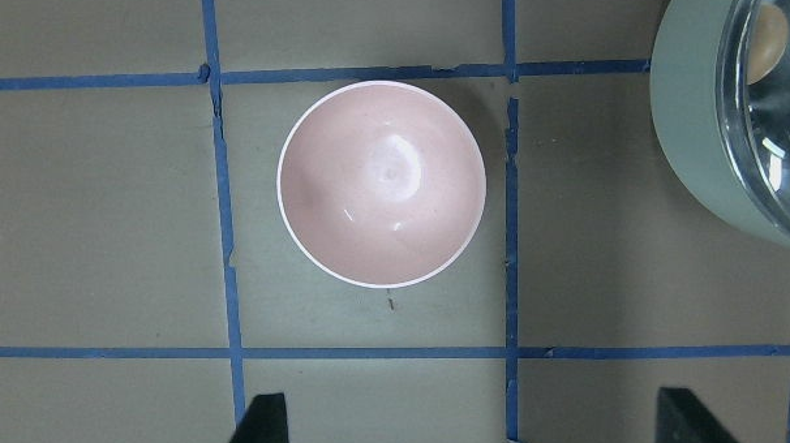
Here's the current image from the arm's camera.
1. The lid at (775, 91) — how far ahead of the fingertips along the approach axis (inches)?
11.2
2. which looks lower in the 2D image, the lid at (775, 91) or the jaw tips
the jaw tips
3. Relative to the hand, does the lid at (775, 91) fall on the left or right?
right
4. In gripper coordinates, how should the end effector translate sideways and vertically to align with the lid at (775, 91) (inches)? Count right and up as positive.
9.6, 3.9
